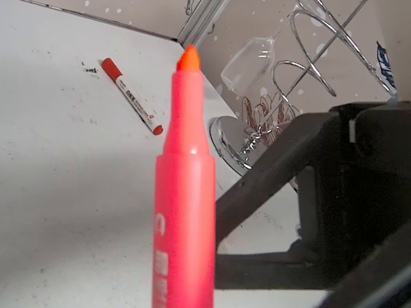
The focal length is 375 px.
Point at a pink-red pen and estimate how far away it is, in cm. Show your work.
Position in the image: (181, 216)
Edges: (152, 275), (214, 277)
Apparent size = sqrt((214 - 152)**2 + (277 - 275)**2) = 62 px
Physical size ~ 1.5 cm
Depth = focal length * physical size / apparent size = 375 * 1.5 / 62 = 9.1 cm
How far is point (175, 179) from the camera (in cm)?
8.7
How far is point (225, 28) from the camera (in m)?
0.872
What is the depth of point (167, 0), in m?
0.814
